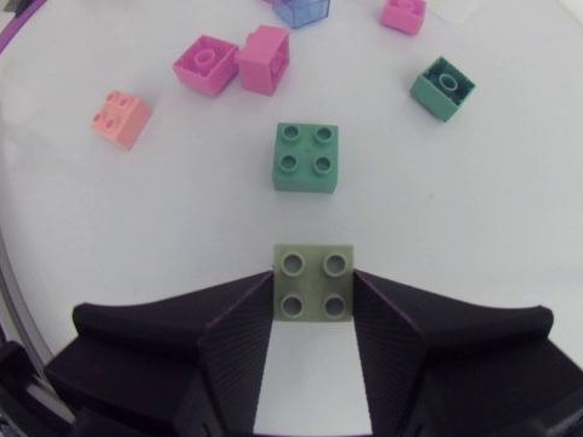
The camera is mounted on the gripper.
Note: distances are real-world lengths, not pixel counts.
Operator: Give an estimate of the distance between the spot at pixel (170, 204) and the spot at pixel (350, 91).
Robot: about 12.9 cm
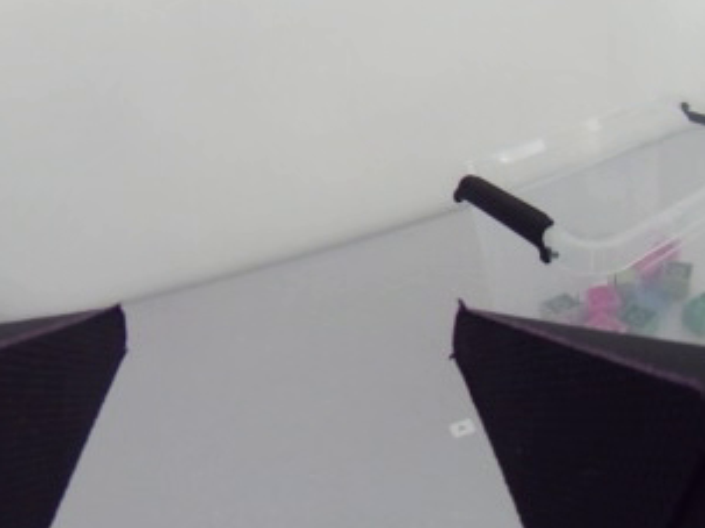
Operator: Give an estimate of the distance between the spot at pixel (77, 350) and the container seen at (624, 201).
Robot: about 47.4 cm
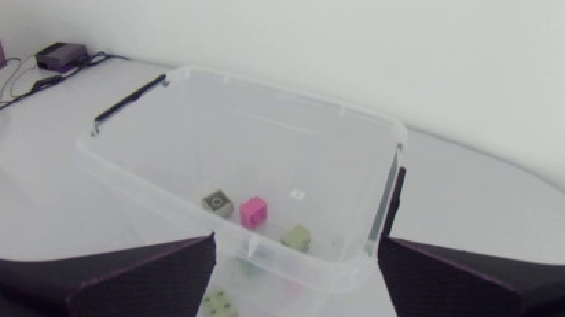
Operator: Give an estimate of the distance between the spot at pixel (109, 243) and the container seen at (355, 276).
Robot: about 34.8 cm
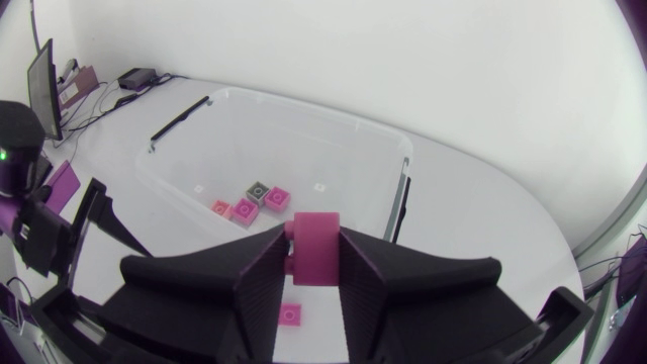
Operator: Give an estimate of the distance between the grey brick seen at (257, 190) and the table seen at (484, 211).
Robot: about 46.1 cm
